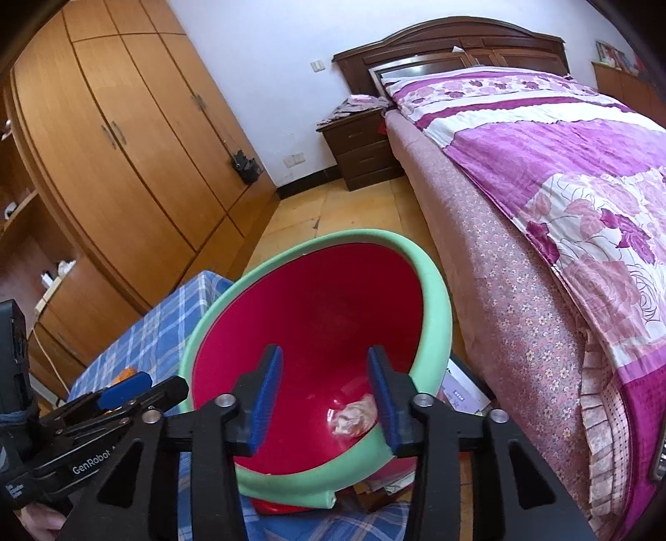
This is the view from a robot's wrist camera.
Now find how far pixel (481, 425) is from pixel (157, 95). Report lengths in meters. Digits only.
Answer: 1.742
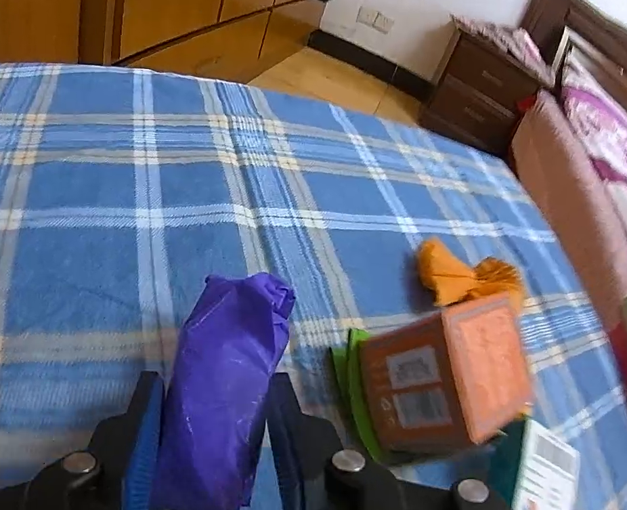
Now find how far pixel (354, 348) is from pixel (386, 434). Report lengths in meters. Digits only.
Answer: 0.035
